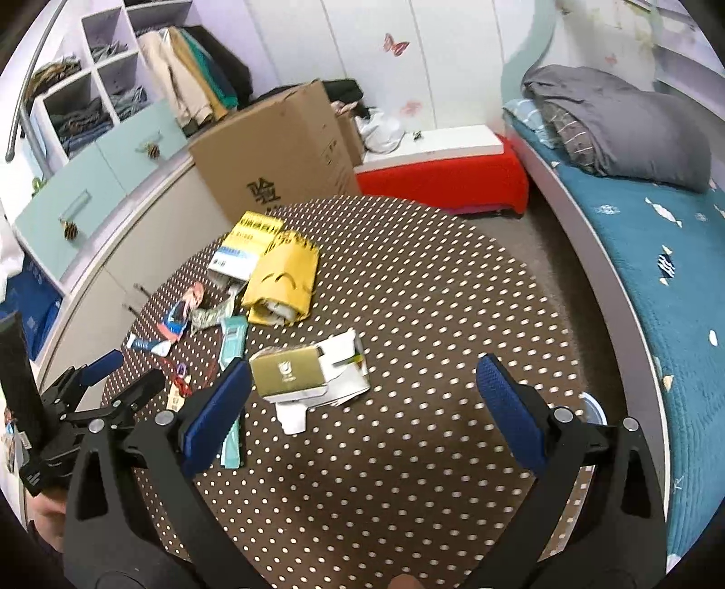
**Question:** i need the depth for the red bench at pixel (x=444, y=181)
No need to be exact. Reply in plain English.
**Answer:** Estimated at 1157 mm.

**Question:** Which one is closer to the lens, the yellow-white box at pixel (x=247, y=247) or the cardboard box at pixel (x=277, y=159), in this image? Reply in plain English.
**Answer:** Pretty sure it's the yellow-white box.

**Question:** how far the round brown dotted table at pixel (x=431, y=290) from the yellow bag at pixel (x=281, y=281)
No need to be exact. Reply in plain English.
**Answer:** I'd say 129 mm.

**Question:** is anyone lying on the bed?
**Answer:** No, nobody's on it.

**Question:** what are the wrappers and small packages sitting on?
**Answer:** They're on a table with a dark brown, white-dotted cover.

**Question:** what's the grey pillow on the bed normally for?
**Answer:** Resting your head on while sleeping.

